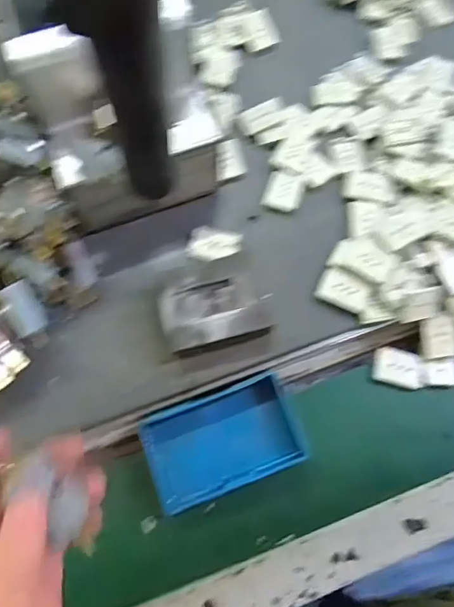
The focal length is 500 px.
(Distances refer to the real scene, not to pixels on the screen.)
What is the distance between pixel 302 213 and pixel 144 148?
0.202 metres

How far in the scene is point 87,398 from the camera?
39.8 centimetres

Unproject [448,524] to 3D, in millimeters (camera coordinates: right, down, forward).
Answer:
(168, 166, 398)

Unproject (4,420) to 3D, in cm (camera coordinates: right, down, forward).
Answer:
(-17.0, 8.8, 38.3)

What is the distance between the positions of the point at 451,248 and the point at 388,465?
0.191 meters

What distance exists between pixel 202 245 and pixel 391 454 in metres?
0.240

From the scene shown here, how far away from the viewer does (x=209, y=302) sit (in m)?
0.396

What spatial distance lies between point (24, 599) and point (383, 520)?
272 mm

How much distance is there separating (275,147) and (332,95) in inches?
3.52

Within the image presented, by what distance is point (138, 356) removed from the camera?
1.330 feet

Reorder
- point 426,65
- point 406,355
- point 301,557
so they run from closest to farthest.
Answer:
point 301,557 < point 406,355 < point 426,65

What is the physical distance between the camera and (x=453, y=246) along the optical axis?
41.2 centimetres

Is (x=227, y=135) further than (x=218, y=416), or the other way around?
(x=227, y=135)

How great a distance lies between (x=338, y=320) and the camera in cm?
40.9

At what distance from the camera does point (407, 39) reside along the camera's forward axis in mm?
485

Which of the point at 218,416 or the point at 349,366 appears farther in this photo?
the point at 349,366

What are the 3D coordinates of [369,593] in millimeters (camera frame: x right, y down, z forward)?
(129, 261, 480)

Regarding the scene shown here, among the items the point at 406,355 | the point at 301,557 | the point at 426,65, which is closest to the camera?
the point at 301,557

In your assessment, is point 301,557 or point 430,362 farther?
point 430,362

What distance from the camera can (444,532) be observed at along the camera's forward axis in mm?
395

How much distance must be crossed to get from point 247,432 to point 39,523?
0.653 ft

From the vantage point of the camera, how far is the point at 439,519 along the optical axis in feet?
1.305

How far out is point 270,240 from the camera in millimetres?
440
